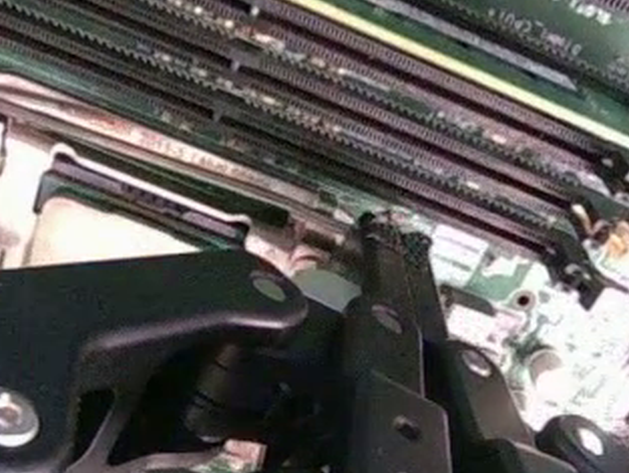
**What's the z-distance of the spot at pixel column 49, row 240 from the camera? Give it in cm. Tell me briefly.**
15.8 cm.

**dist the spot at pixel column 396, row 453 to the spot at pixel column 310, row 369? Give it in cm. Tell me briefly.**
2.7 cm or so.

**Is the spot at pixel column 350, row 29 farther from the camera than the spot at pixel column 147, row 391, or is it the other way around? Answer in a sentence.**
The spot at pixel column 350, row 29 sits farther back.

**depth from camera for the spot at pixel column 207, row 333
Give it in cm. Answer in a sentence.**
The camera is 10.0 cm from the spot at pixel column 207, row 333.

